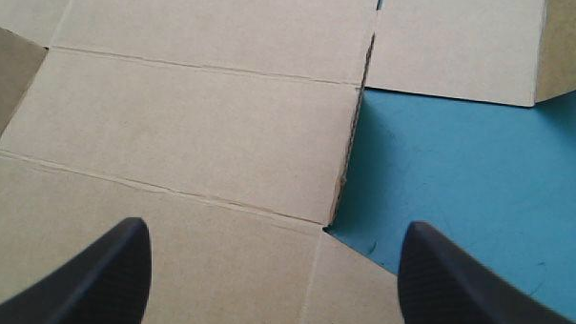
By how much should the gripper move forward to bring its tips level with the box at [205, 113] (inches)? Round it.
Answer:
9
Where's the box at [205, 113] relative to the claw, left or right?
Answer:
left
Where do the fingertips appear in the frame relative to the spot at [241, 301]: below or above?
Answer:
above
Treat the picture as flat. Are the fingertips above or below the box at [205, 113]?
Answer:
below
